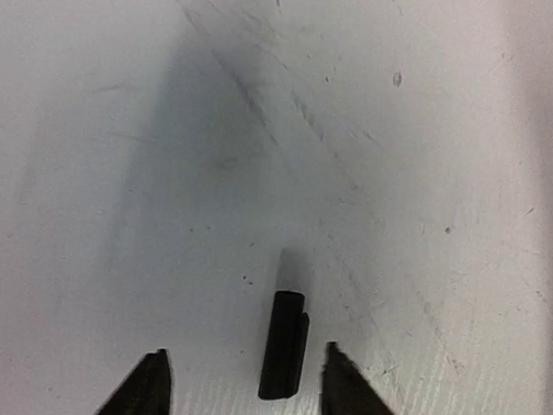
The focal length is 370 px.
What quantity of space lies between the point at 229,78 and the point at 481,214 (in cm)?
11.8

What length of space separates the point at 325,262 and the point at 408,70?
0.285 feet

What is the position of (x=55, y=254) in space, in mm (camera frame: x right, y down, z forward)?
(-92, 21, 137)

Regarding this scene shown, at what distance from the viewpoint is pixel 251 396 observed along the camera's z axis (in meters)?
0.134

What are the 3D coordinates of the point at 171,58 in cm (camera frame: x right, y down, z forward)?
(-4.4, -6.2, 14.5)

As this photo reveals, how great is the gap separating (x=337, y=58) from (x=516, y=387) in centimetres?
16.7

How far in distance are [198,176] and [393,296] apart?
8.9cm

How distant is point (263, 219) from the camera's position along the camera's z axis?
139mm

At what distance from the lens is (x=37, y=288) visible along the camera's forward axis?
0.136 meters

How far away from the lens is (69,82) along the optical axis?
0.143m

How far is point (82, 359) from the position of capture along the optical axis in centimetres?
13.4

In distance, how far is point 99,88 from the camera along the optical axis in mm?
143

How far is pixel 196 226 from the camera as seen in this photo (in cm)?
13.9

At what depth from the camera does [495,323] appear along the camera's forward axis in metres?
0.137

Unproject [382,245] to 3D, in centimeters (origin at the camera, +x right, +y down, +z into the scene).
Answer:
(4.0, 1.5, 13.9)

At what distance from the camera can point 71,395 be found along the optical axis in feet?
0.434

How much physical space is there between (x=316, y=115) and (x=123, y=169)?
0.080 meters

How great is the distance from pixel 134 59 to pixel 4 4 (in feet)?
0.334
